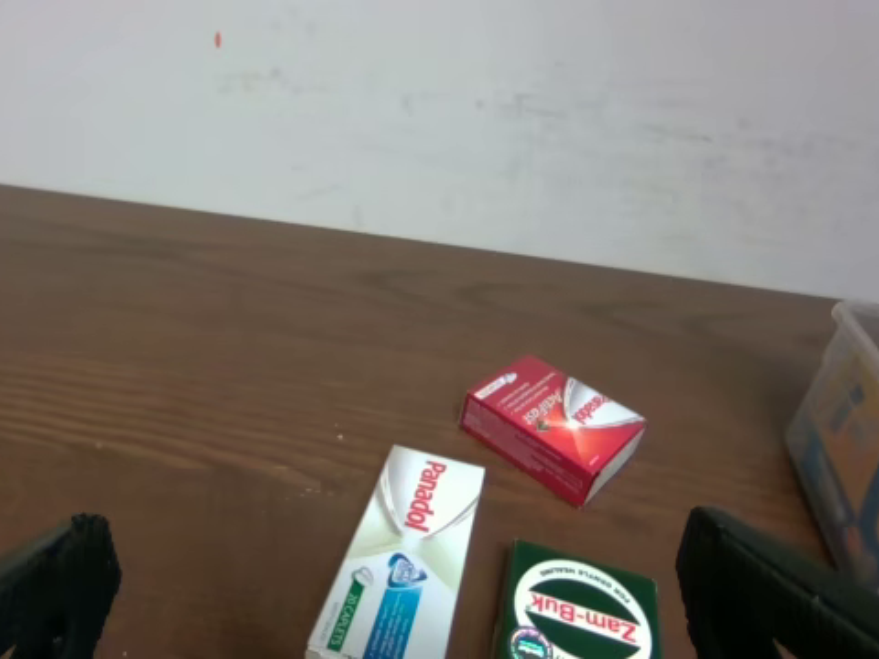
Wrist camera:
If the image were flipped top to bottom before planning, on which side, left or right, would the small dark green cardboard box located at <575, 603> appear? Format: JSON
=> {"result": "right"}
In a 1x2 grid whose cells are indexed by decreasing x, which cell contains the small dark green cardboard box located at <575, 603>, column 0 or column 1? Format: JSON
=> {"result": "column 0"}
